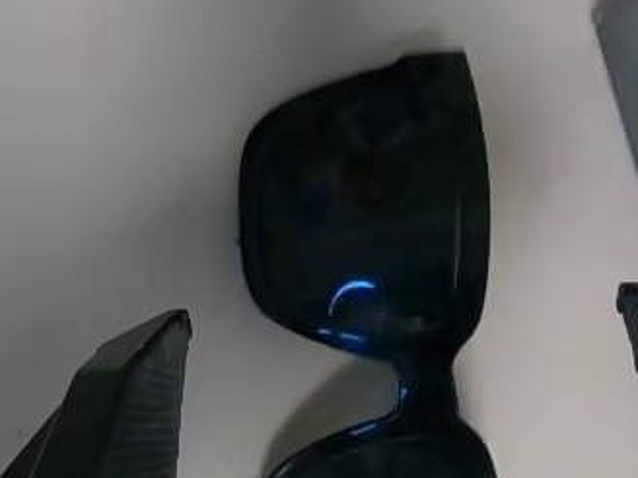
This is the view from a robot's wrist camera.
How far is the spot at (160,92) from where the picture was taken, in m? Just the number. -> 0.171
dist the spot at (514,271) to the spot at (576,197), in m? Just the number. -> 0.026
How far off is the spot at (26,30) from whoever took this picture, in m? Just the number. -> 0.166
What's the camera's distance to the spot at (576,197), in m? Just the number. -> 0.192
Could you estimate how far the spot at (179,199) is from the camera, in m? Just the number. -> 0.169
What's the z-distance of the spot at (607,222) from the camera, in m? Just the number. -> 0.193
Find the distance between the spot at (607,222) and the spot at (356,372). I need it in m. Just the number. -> 0.076
